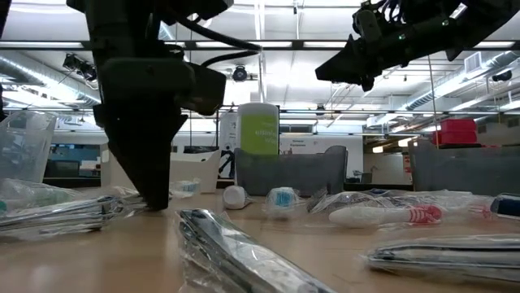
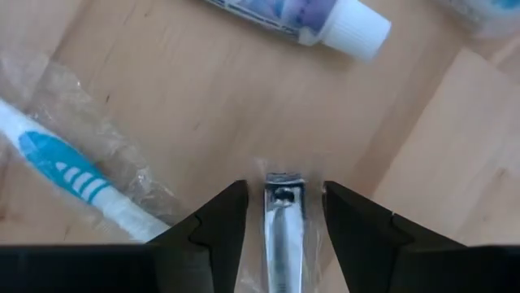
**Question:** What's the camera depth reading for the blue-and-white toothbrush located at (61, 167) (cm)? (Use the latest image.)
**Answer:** 9.2 centimeters.

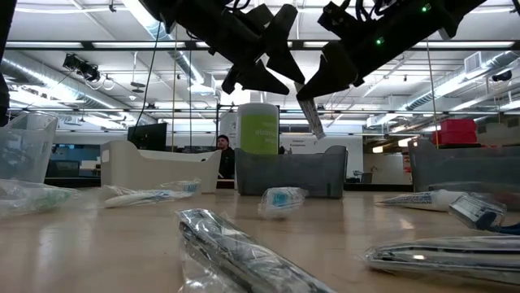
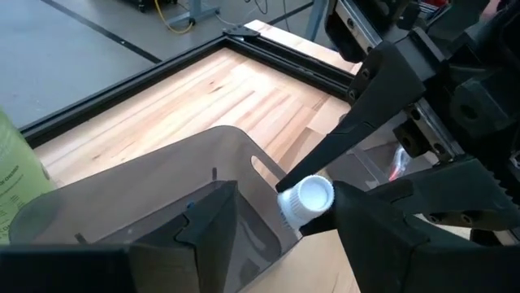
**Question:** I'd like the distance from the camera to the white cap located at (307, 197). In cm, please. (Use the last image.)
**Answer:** 10.8 centimeters.

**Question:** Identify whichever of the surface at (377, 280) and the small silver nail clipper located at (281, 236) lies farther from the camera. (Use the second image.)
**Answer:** The small silver nail clipper located at (281, 236).

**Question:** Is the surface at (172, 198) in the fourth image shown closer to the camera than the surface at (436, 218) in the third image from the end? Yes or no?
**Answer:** No.

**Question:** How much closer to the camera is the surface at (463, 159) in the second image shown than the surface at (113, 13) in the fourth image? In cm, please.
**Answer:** 235.2 centimeters.

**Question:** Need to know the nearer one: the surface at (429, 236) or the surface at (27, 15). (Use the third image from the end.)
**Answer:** The surface at (429, 236).

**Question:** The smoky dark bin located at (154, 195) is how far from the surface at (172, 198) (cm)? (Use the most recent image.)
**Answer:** 2.5 centimeters.

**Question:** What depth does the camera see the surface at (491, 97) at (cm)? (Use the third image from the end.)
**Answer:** 11.3 centimeters.

